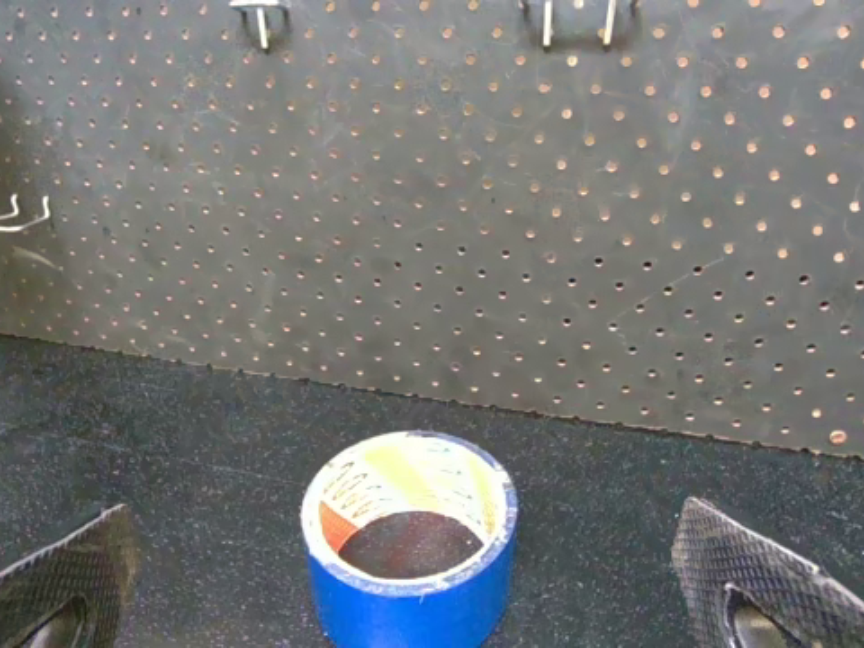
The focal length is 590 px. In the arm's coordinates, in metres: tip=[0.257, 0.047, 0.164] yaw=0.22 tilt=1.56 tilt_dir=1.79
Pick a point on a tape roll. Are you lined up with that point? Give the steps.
Tape roll: pixel (422, 474)
Where the gripper would land if lowered vertically: below the image
Error right in the image ≈ 0.003 m
Error up in the image ≈ 0.145 m
Image right, in the arm's axes = (cos(yaw), sin(yaw)) = (cos(0.22), sin(0.22)) = (0.976, 0.218)
Image up, in the arm's axes = (-sin(yaw), cos(yaw)) = (-0.218, 0.976)
Move = error right × image right + error up × image up = 0.003 × (0.976, 0.218) + 0.145 × (-0.218, 0.976) = (-0.029, 0.142) m
New position = tip + move = (0.257, 0.047) + (-0.029, 0.142) = (0.228, 0.189) m
Distance to move = √((-0.029)² + 0.142²) = 0.145 m
Lined up (within 0.02 m)? 0.145 ≥ 0.02, so no
